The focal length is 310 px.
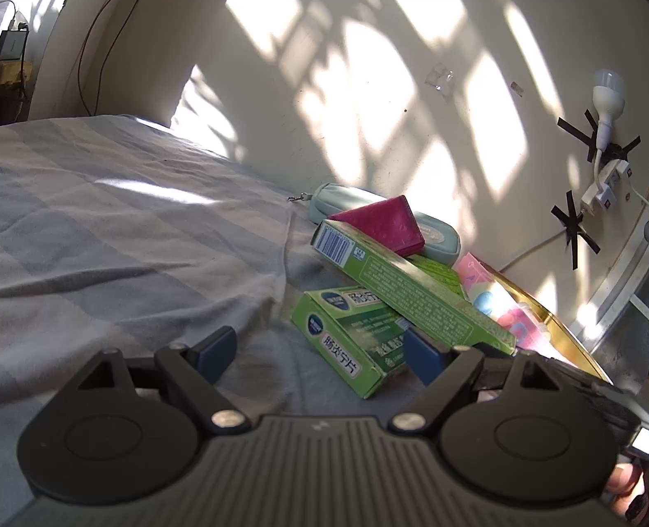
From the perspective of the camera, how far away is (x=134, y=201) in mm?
229

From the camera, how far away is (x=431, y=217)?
440 mm

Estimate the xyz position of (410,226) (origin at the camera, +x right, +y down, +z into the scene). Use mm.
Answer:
(98, -43, 341)

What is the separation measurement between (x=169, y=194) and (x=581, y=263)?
0.850m

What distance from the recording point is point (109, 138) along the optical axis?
307mm

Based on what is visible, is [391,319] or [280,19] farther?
[280,19]

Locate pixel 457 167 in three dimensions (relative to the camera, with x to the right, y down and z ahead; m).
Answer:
(0.237, -0.171, 0.491)

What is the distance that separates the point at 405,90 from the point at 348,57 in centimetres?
10.9

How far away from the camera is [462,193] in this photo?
513 mm

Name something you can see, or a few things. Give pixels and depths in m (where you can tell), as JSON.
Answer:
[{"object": "pink printed packet", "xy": [494, 300], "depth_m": 0.379}, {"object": "wall", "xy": [555, 71]}, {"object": "shorter green medicine box", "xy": [346, 337], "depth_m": 0.185}, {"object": "long green box", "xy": [408, 283], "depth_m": 0.218}]

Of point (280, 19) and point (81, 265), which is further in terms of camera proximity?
point (280, 19)

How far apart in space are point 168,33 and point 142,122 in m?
0.181

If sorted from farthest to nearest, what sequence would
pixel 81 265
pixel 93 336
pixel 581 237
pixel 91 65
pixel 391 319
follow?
pixel 581 237 > pixel 91 65 > pixel 391 319 > pixel 81 265 > pixel 93 336

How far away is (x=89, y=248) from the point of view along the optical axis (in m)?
0.158

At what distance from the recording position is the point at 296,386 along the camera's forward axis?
0.537 feet

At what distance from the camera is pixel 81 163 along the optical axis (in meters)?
0.227

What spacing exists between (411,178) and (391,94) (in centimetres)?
15.1

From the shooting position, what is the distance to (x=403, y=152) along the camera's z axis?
486mm
